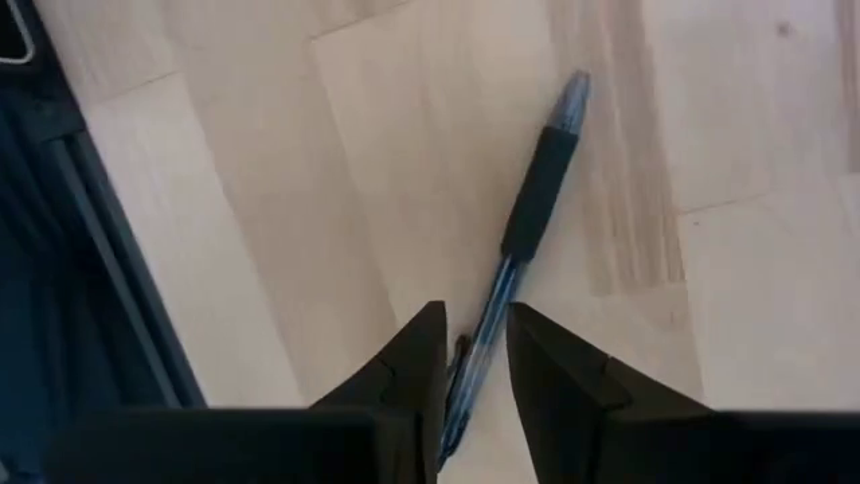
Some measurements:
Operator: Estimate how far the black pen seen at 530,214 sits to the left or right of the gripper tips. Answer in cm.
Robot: 2.0 cm right, more or less.
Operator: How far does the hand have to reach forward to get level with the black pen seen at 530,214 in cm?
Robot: 3.5 cm more.
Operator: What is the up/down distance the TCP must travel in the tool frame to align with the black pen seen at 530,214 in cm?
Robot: You need 1.7 cm up.
